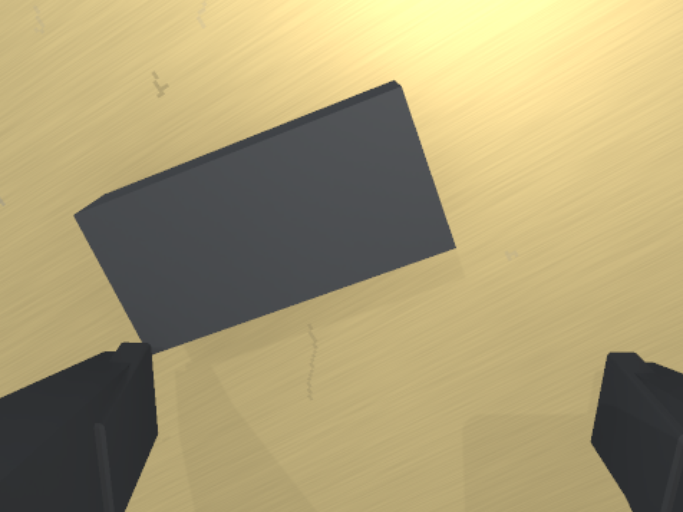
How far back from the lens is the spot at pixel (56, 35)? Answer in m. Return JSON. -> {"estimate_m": 0.110}
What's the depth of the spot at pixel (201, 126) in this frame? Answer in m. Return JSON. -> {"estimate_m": 0.115}
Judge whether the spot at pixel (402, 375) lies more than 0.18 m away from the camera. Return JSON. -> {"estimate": false}
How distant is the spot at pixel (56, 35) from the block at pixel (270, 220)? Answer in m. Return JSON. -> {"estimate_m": 0.050}
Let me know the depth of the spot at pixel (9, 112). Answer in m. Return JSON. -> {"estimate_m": 0.114}
